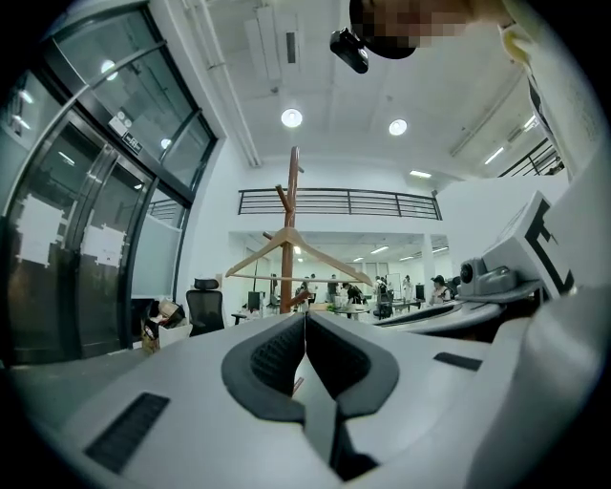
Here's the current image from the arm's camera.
Operator: Find the real distance, not the image one, between the spot at x=195, y=215 and the stand located at x=291, y=230.
Robot: About 2.98 meters apart.
Operator: Let me know the depth of the stand located at x=291, y=230.
Robot: It's 0.43 meters away.
Operator: The spot at x=195, y=215 closer than 5 meters to the lens? Reply YES or NO.
Robot: YES
Operator: Which would the camera see as farther away: the spot at x=178, y=173 or the spot at x=427, y=242?
Robot: The spot at x=427, y=242 is further away.
Operator: Depth of the spot at x=383, y=168 from the viewer?
Robot: Around 4.26 meters.
